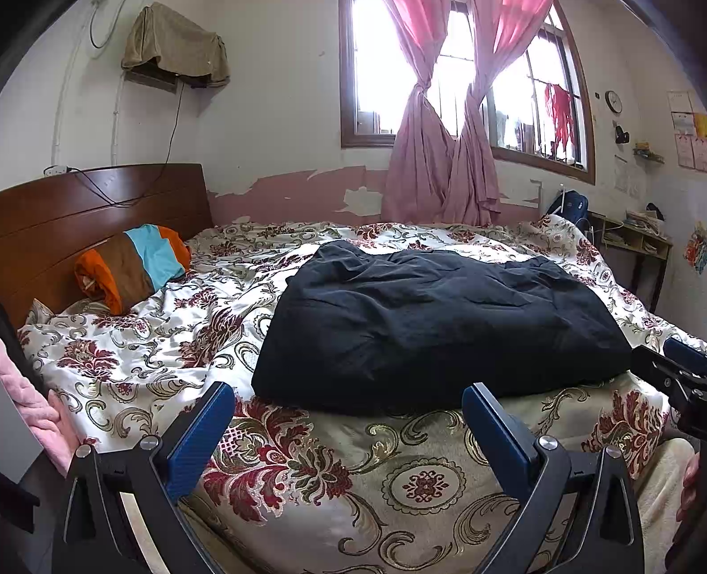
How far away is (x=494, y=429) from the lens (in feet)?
0.254

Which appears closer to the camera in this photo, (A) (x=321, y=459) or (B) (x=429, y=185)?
(A) (x=321, y=459)

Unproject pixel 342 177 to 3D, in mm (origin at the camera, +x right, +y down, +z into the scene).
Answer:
(-58, -625, 1473)

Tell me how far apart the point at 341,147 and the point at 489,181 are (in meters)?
0.855

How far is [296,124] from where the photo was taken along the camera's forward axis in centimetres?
137.1

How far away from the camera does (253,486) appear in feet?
0.627

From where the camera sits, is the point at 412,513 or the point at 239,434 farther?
the point at 239,434

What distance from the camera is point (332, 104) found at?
1319 mm

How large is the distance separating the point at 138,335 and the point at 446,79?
1870 millimetres

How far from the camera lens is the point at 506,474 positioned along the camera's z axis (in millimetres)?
63

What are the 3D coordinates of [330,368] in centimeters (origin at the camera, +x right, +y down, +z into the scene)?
(-2.3, 8.3, 27.5)

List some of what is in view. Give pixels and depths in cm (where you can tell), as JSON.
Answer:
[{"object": "wooden headboard", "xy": [86, 219]}, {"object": "bed", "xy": [144, 344], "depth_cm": 47.4}, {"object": "large dark navy garment", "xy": [438, 326], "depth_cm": 28.7}, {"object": "desk", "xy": [634, 237]}]

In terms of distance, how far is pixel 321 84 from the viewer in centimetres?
127.1

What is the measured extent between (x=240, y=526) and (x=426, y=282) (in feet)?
1.177

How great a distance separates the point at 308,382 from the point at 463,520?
223 millimetres

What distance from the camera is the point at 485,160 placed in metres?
1.313

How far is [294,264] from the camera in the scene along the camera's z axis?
2.391 feet

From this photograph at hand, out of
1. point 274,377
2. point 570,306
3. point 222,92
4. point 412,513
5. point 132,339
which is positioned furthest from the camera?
point 222,92
